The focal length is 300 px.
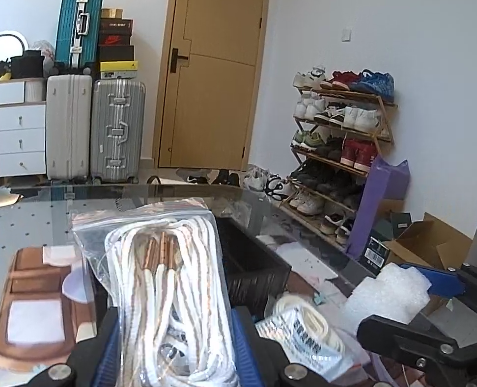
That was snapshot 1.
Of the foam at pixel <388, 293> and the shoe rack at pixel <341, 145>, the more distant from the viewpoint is the shoe rack.
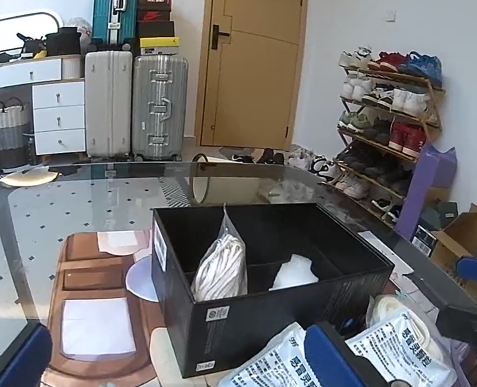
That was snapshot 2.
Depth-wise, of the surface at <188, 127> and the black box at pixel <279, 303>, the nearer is the black box at pixel <279, 303>.
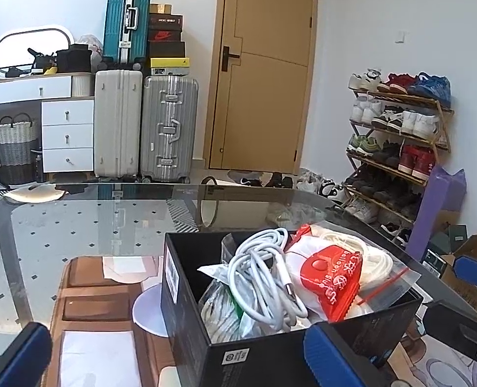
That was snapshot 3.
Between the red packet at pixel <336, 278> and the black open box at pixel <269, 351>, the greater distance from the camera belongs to the red packet.
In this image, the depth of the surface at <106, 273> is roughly 0.3 meters.
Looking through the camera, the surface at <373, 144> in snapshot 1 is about 1.5 meters away.
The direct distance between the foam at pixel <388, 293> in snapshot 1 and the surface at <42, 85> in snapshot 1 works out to 2.0 meters.
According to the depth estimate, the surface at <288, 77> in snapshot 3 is 2.5 meters from the camera.
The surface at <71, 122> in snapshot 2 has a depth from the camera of 1.7 meters.
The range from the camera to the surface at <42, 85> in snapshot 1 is 1.5 meters.
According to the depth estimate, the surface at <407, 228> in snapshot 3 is 1.5 meters from the camera.
